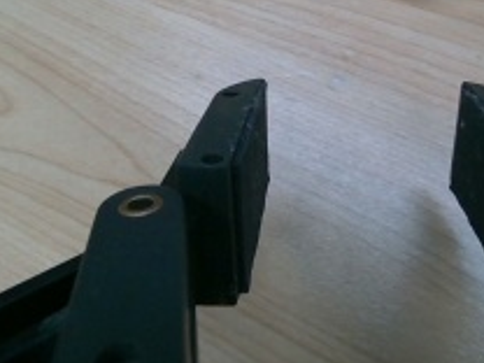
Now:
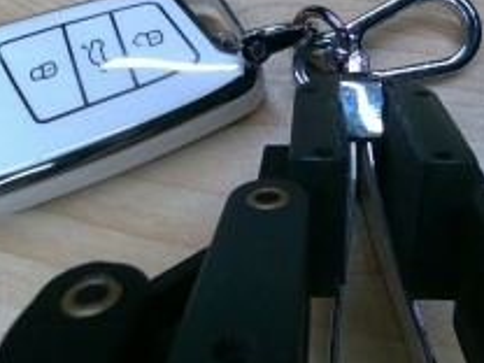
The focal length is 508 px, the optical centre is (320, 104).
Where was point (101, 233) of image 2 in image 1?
[482, 4]
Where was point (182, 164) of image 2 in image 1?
out of view
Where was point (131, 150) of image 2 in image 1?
out of view
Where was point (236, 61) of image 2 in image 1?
out of view
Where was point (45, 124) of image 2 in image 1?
out of view
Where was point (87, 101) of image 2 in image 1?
out of view
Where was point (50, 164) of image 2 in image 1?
out of view
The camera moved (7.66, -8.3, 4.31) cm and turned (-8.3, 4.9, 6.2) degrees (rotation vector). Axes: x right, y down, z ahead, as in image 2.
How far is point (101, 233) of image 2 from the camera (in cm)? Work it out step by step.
In image 1: (482, 4)
Lens distortion: small
Without the rotation = (482, 4) rotated by (8.3, -4.9, -6.2) degrees = (425, -87)
Parallax in x = 425 - 101 = 324 px
Pixels from centre = 425 - 320 = 105 px
Depth = (focal length × move right - pixels from centre × move ahead) / parallax = (508 × 7.66 - 105 × 4.31) / 324 = (3891.28 - 452.55) / 324 = 3438.73 / 324 = 10.6 cm
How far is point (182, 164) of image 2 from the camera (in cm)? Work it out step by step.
In image 1: out of view, so can't triangulate
Depth by eye ≈ 11.2 cm
